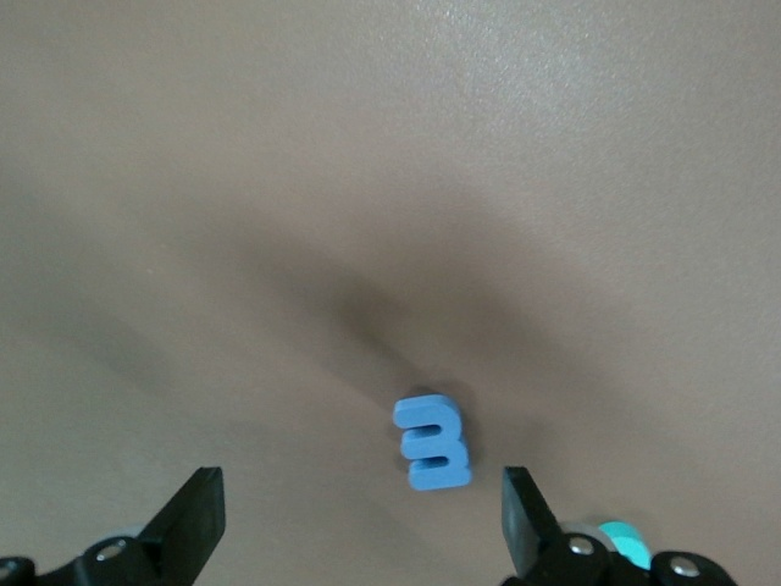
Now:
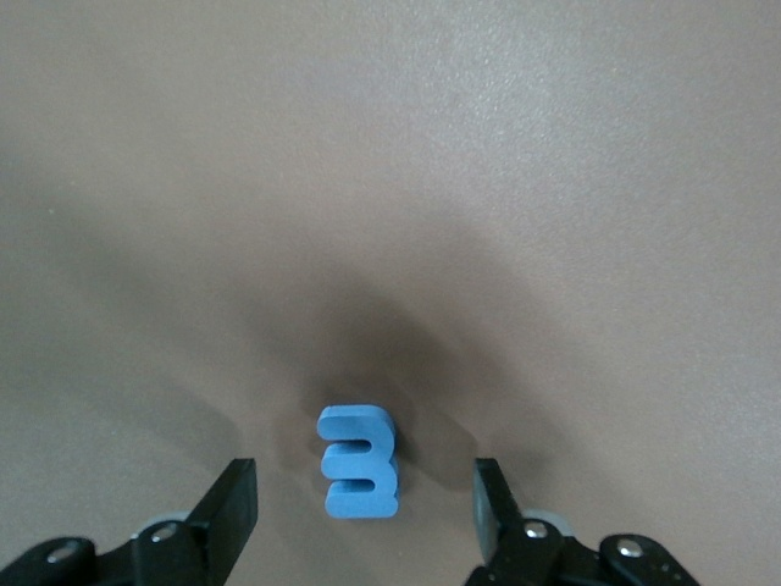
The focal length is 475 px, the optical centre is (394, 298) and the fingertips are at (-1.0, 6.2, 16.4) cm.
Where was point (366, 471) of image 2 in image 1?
[440, 450]
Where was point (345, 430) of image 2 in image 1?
[418, 418]
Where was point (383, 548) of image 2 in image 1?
[463, 511]
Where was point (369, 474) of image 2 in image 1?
[443, 452]
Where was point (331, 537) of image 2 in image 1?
[417, 506]
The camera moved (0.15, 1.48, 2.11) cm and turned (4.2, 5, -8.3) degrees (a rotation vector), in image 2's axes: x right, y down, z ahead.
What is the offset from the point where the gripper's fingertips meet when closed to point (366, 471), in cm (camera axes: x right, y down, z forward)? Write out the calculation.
Same point in image 1: (440, 450)
Lens distortion: small
Corrected for the turn = (440, 450) rotated by (-4.2, -5, 8.3) degrees = (374, 491)
Parallax in y = 491 - 471 = 20 px
Pixels from centre = 491 - 298 = 193 px
Depth = (focal length * move down - pixels from centre * move ahead) / parallax = (475 * 1.48 - 193 * 2.11) / 20 = (703 - 407.23) / 20 = 295.77 / 20 = 14.8 cm
Right of the camera = (x - centre x) * depth / focal length = (366 - 394) * 14.8 / 475 = -0.9 cm
Down from the camera = (y - centre y) * depth / focal length = (471 - 298) * 14.8 / 475 = 5.4 cm
Offset = (right, down, depth) - fingertips = (-0.9, 5.4, 14.8) - (-1.0, 6.2, 16.4) = (0.1, -0.8, -1.6) cm
Between the fingers? yes
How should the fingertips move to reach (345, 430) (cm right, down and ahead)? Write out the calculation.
Same point in image 1: (418, 418)
Lens distortion: small
Corrected for the turn = (418, 418) rotated by (-4.2, -5, 8.3) degrees = (356, 455)
Parallax in y = 455 - 430 = 25 px
Pixels from centre = 455 - 298 = 157 px
Depth = (focal length * move down - pixels from centre * move ahead) / parallax = (475 * 1.48 - 157 * 2.11) / 25 = (703 - 331.27) / 25 = 371.73 / 25 = 14.9 cm
Right of the camera = (x - centre x) * depth / focal length = (345 - 394) * 14.9 / 475 = -1.5 cm
Down from the camera = (y - centre y) * depth / focal length = (430 - 298) * 14.9 / 475 = 4.1 cm
Offset = (right, down, depth) - fingertips = (-1.5, 4.1, 14.9) - (-1.0, 6.2, 16.4) = (-0.5, -2.1, -1.5) cm
Between the fingers? no
